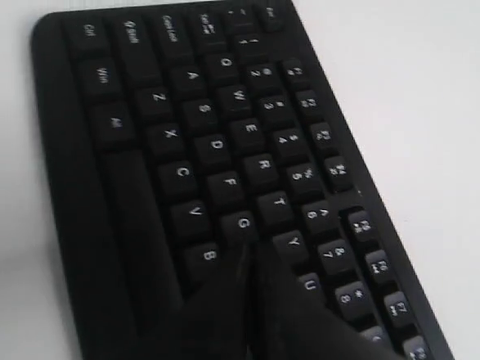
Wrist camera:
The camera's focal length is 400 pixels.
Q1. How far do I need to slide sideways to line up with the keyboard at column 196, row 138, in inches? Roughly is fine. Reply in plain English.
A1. To line the gripper up with the keyboard at column 196, row 138, it needs to move 1 inch left.

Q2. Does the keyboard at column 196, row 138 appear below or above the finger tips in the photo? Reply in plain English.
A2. The keyboard at column 196, row 138 appears above the finger tips in the photo.

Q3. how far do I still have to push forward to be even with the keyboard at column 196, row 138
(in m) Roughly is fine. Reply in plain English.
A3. The along-axis distance from the fingertips to the keyboard at column 196, row 138 works out to 0.08 meters.

